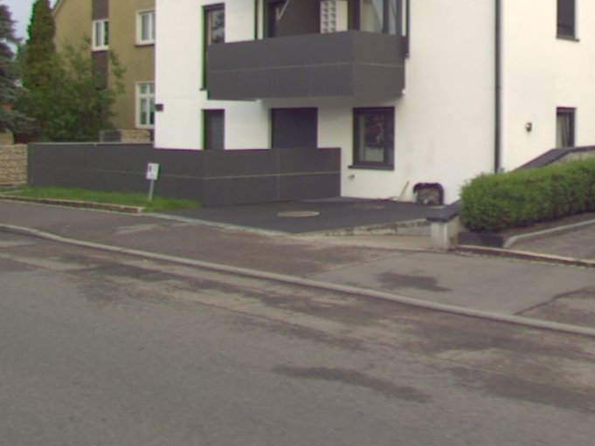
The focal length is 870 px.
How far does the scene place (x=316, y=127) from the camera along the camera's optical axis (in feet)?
68.5

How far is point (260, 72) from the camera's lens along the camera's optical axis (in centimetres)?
1985

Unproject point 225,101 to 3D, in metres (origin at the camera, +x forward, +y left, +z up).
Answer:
(21.06, 1.64, 2.80)

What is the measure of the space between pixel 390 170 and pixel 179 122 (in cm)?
846

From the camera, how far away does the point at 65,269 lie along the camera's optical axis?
37.6 ft

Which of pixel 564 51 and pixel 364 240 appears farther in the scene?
pixel 564 51

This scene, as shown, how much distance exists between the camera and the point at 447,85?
693 inches

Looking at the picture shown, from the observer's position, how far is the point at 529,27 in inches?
665

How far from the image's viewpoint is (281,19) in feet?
64.4

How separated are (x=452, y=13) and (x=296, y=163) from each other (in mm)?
4778

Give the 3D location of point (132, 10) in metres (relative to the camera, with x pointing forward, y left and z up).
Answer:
(36.32, 6.53, 8.38)

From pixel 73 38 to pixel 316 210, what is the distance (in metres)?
26.2

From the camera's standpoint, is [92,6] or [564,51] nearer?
[564,51]

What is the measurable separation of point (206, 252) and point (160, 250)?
788mm

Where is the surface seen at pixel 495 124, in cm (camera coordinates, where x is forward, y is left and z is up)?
(1669, -388, 185)

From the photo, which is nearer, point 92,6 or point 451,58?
point 451,58

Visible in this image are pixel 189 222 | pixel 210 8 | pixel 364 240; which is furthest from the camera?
pixel 210 8

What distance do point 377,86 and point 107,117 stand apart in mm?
19142

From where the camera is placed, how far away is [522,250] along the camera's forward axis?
33.5ft

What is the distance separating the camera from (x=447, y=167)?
17754 mm

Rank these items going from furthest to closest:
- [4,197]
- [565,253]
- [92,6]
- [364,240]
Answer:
[92,6] > [4,197] > [364,240] > [565,253]

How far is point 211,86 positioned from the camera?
24.6 meters

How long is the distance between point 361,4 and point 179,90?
743cm
